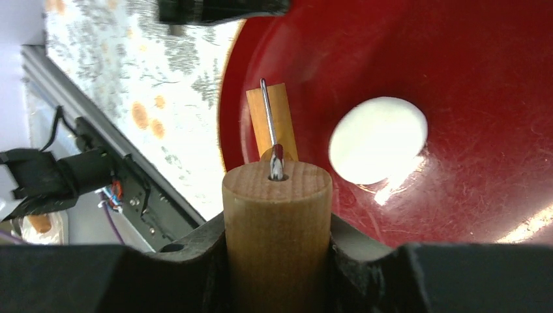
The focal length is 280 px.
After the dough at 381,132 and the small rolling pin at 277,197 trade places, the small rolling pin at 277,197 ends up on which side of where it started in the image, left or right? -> right
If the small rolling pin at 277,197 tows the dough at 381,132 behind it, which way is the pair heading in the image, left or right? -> left
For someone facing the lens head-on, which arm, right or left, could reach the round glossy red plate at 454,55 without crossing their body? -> left
